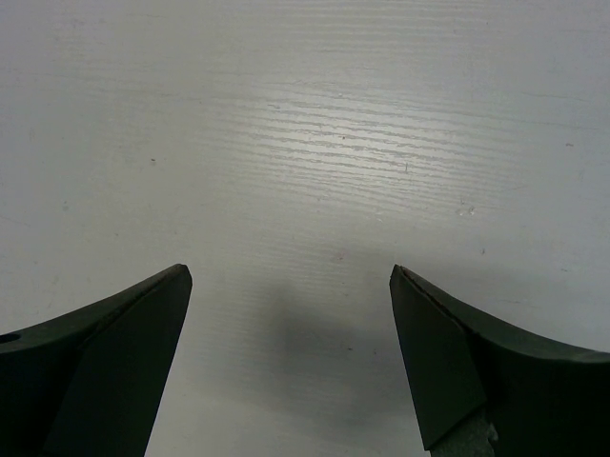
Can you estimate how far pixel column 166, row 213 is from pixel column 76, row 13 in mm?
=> 139
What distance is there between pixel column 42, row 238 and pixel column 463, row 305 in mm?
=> 262
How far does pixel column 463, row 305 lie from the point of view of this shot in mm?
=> 103
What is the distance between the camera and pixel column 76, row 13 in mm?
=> 231
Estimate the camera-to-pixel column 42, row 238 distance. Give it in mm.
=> 245
